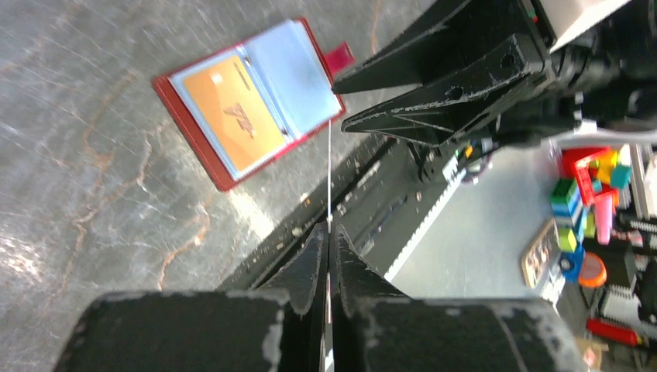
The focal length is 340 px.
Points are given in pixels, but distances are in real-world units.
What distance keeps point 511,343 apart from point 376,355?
0.012 m

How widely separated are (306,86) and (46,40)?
7.54 inches

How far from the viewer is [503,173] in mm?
577

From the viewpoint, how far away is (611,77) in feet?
0.804

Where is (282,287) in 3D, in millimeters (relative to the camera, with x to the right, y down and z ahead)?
(-12, 23, 78)

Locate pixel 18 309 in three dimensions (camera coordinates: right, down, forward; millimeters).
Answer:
(-204, 79, 216)

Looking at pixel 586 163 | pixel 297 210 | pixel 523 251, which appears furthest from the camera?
pixel 586 163

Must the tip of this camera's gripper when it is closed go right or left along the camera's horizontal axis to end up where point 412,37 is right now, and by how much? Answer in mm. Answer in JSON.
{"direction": "right", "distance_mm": 53}

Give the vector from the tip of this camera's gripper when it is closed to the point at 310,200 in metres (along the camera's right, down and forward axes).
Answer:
(-0.022, -0.005, 0.198)

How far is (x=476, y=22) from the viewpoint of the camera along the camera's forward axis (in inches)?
8.12

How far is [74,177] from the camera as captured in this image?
229 millimetres

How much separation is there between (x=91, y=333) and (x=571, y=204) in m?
0.831

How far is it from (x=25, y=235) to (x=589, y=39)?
38.9cm

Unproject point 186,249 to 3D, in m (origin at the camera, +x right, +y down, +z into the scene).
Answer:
(-0.122, 0.051, 0.276)

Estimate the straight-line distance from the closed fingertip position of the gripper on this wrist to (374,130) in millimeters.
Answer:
116

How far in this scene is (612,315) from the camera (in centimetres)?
320.5

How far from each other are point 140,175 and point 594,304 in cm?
425.5

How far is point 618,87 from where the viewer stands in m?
0.255

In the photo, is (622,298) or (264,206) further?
(622,298)

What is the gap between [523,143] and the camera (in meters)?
0.377

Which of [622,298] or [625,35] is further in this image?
[622,298]

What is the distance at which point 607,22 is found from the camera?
21.2 centimetres

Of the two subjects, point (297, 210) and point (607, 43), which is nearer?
point (607, 43)

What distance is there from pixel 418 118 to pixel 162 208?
20.7cm

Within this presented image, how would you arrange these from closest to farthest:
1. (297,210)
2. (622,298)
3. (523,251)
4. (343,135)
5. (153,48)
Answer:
1. (153,48)
2. (297,210)
3. (343,135)
4. (523,251)
5. (622,298)

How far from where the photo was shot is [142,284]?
0.258m

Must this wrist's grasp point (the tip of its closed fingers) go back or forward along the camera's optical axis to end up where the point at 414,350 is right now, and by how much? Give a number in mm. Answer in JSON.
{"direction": "back", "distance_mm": 119}
